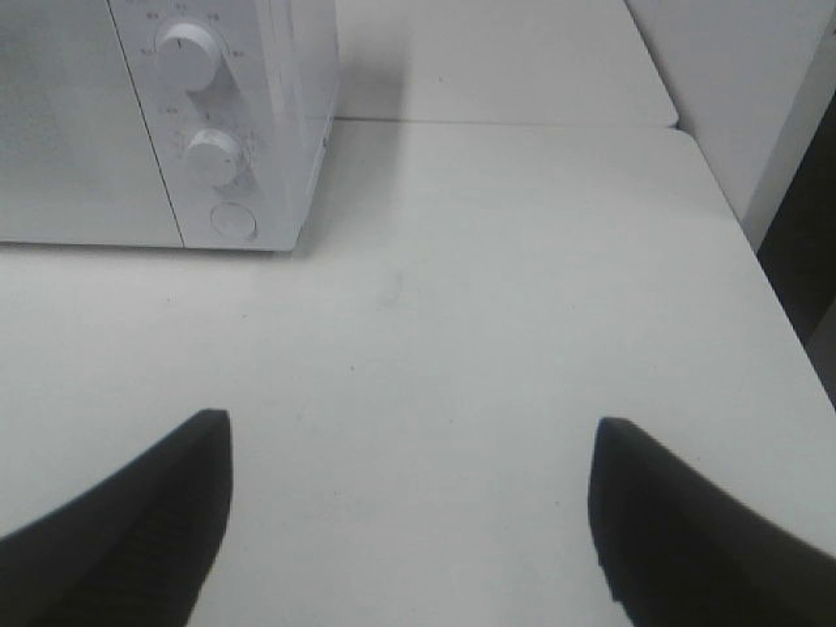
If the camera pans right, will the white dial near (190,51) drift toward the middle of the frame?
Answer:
No.
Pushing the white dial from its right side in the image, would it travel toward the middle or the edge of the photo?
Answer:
The edge.
